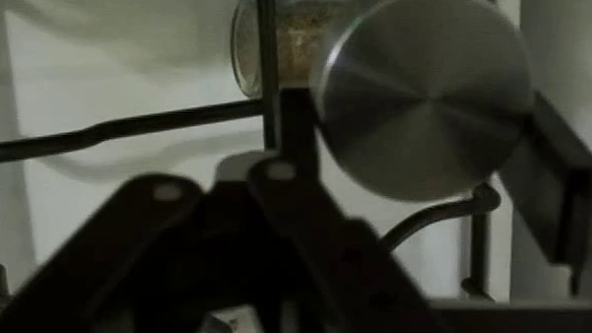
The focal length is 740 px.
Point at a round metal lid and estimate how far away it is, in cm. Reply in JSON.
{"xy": [419, 76], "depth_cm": 15.0}
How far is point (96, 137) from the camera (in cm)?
26.1
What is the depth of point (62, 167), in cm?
30.8
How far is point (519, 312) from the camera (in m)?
0.10
